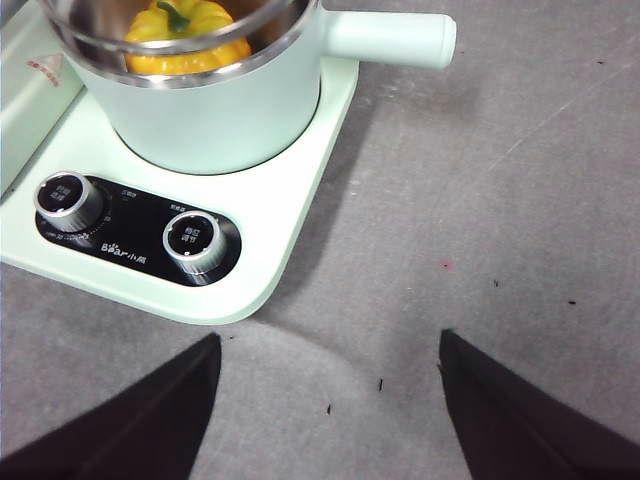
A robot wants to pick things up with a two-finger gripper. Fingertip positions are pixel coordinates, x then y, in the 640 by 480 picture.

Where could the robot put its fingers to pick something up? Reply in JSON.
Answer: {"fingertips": [[149, 229], [251, 260]]}

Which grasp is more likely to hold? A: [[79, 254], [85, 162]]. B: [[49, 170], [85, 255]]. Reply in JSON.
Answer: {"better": "B", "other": "blocked"}

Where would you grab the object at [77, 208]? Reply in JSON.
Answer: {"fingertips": [[15, 202], [134, 213]]}

